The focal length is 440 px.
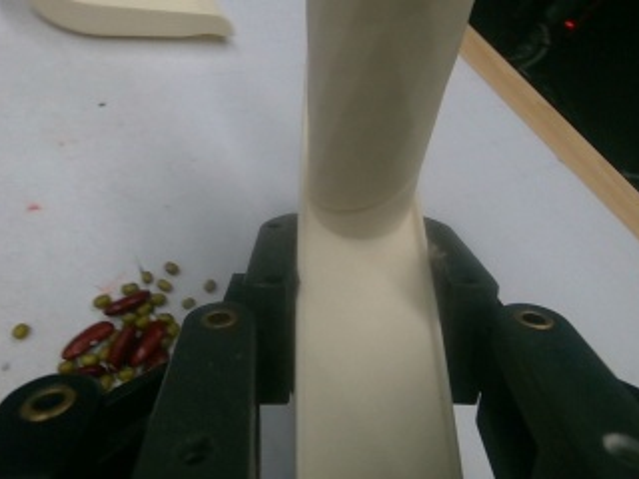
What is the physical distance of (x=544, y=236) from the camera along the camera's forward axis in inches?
10.01

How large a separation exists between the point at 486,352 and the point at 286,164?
15.7 cm

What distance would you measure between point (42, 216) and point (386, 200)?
0.134 metres

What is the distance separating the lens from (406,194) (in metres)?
0.096

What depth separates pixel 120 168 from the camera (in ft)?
0.599

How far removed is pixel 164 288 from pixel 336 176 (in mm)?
98

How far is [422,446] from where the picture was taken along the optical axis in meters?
0.071

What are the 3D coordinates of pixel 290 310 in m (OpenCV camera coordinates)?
(-0.005, 0.013, 0.082)

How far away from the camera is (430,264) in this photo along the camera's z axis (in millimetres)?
91

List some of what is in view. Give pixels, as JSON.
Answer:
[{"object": "brush", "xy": [364, 150]}]

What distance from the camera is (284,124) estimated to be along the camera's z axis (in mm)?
233

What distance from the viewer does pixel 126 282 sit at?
15.6 centimetres

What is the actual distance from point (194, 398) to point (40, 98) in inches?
7.48

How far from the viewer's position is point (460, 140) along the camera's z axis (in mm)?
281

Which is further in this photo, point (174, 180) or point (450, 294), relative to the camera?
point (174, 180)

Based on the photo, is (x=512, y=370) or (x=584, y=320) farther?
(x=584, y=320)

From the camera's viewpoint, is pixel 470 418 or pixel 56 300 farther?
pixel 470 418

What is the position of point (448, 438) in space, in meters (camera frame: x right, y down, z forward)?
(0.021, 0.033, 0.072)
